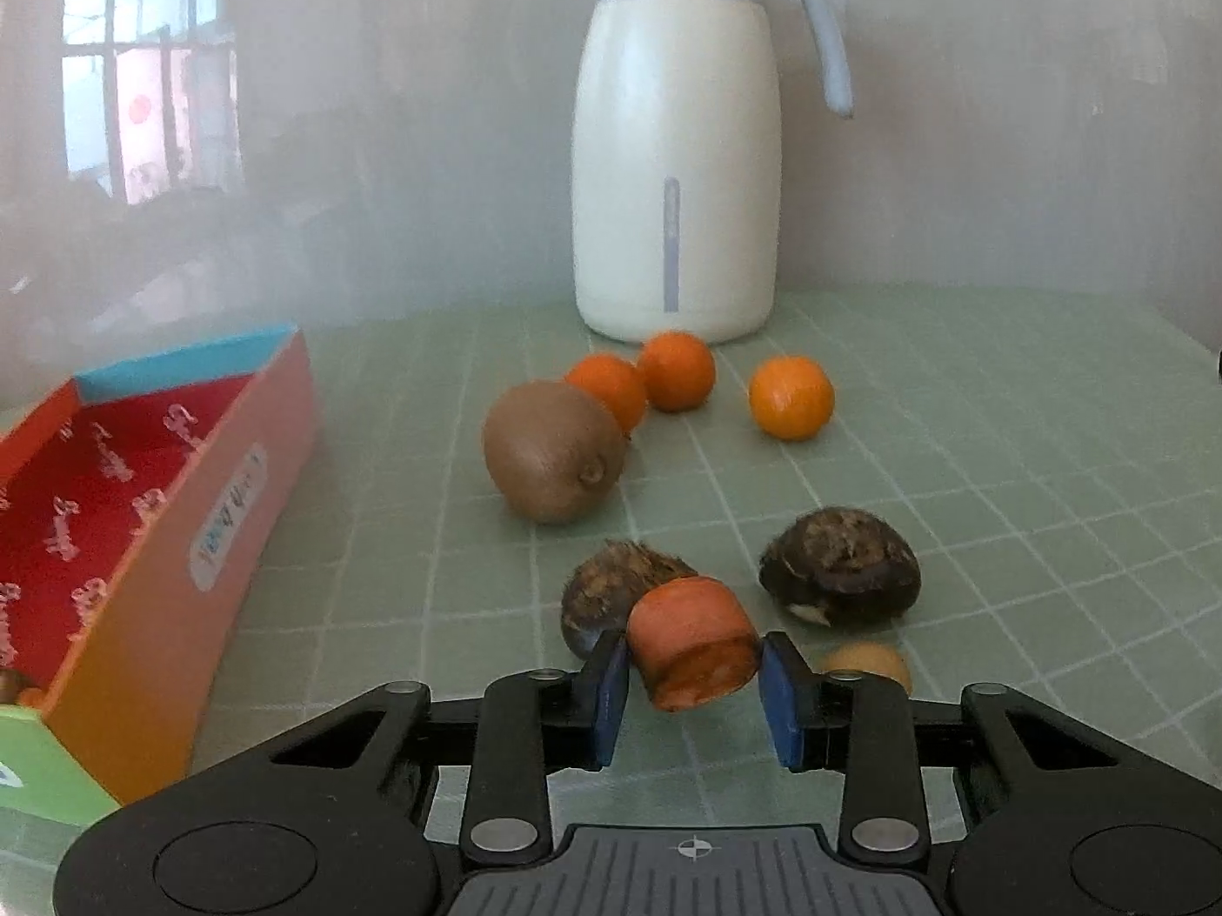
Query: The kiwi near (553, 444) and the dark fruit near (838, 566): which is further from the camera?
Result: The kiwi, by depth.
Query: Find the true width of the dark fruit near (838, 566). Measure in cm.
Result: Roughly 4.3 centimeters.
Query: How wide is the kiwi near (553, 444), for grasping purposes? Measure in cm.
Result: Roughly 4.9 centimeters.
Query: What's the length of the vector from the box near (147, 484) to the orange carrot chunk near (693, 641)? Measure in cm.
Result: 31.1 centimeters
